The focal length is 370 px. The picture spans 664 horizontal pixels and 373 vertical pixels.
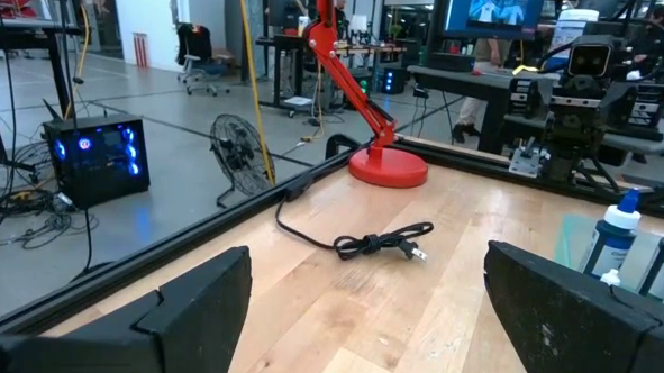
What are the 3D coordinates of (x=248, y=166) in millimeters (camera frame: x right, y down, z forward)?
(-537, -126, 2354)

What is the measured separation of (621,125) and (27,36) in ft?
8.910

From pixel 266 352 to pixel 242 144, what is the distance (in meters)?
2.102

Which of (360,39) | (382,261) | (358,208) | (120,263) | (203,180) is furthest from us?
(360,39)

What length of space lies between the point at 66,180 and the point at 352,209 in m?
2.193

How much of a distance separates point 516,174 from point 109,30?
243.20 inches

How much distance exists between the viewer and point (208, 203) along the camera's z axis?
2294 millimetres

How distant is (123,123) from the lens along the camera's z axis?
2.233m

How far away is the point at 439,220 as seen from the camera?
1.812 ft

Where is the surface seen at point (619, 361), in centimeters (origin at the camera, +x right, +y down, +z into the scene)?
(4.9, 3.0, 6.1)

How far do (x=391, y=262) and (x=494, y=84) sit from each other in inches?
35.66

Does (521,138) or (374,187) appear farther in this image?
(521,138)

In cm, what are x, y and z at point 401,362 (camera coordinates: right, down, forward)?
(6.0, 15.1, 31.1)

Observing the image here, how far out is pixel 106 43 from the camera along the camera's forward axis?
529.1 cm

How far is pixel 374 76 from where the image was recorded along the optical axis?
15.473 ft

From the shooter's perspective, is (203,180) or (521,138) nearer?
(521,138)

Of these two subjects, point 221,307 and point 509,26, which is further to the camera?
point 509,26

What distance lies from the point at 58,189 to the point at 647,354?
2768 mm

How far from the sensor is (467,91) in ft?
3.988

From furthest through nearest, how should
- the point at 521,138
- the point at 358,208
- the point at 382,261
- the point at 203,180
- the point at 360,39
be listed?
the point at 360,39
the point at 203,180
the point at 521,138
the point at 358,208
the point at 382,261

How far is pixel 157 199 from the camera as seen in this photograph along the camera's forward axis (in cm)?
228.3

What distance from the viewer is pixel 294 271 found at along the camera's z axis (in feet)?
1.344

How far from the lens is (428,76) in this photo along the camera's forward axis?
53.69 inches
